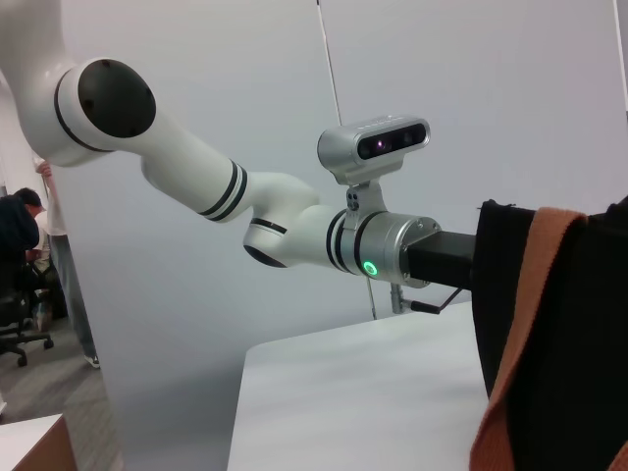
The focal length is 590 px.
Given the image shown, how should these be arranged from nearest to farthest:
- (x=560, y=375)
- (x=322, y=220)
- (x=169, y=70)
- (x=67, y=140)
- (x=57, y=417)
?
(x=560, y=375) < (x=67, y=140) < (x=322, y=220) < (x=169, y=70) < (x=57, y=417)

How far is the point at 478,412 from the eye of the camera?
0.518 m

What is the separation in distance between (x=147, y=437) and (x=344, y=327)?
0.323m

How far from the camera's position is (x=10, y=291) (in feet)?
15.031

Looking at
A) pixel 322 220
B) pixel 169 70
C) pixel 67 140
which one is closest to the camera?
pixel 67 140

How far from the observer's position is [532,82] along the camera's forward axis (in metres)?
0.843

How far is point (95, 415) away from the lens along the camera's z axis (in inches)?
115.37

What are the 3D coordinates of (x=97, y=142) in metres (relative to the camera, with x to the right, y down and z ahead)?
(-0.167, -0.071, 0.449)

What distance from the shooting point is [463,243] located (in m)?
0.467

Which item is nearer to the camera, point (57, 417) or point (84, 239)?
point (84, 239)

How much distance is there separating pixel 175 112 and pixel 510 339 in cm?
60.7

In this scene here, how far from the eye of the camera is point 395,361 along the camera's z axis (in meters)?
0.672

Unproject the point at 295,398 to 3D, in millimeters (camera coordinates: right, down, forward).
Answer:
(-26, 168, 619)

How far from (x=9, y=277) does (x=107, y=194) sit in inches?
170.15

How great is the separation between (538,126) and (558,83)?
0.211 ft

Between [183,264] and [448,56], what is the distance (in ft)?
1.534

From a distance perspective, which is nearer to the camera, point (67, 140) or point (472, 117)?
point (67, 140)

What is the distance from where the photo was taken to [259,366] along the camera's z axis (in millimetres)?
741

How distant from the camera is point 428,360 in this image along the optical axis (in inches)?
25.92

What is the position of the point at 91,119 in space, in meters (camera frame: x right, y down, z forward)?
(-0.165, -0.085, 0.432)

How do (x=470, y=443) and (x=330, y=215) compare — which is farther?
(x=330, y=215)

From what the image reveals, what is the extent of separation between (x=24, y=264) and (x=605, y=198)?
15.696 feet

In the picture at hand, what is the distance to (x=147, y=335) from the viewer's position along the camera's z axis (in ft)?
2.751
